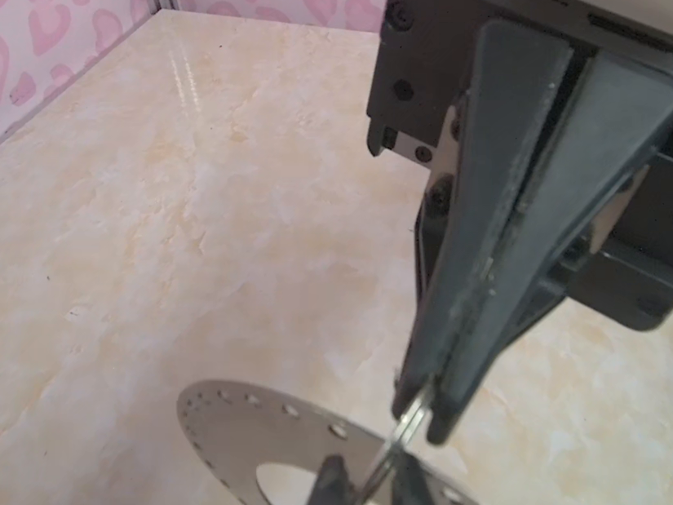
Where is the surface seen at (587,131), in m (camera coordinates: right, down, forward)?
(0.050, -0.023, 0.105)

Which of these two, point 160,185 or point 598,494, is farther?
point 160,185

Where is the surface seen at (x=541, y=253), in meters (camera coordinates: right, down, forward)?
(0.037, 0.000, 0.097)

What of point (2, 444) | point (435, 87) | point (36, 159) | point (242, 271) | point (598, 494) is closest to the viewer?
point (435, 87)

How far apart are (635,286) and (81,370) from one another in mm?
374

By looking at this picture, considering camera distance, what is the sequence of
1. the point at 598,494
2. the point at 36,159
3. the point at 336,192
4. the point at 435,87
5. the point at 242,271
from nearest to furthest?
1. the point at 435,87
2. the point at 598,494
3. the point at 242,271
4. the point at 336,192
5. the point at 36,159

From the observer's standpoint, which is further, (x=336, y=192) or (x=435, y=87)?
(x=336, y=192)

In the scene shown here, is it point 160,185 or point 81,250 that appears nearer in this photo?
point 81,250

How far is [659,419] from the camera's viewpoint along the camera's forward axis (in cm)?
35.1

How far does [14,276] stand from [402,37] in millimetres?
437

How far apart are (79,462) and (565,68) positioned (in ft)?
1.192

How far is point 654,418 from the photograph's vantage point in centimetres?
35.1

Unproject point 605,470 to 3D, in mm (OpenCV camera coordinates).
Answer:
(161, 118, 336)

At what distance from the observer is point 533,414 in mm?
360

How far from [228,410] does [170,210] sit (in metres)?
0.401

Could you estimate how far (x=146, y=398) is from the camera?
392mm

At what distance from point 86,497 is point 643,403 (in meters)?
0.346

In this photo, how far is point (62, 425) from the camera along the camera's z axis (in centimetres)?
38.5

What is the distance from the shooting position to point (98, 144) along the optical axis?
22.66 inches

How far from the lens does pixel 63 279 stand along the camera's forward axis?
46.3 cm

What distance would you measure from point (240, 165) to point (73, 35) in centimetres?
33.4

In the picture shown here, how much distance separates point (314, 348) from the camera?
40.3 cm

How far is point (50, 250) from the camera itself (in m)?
0.485
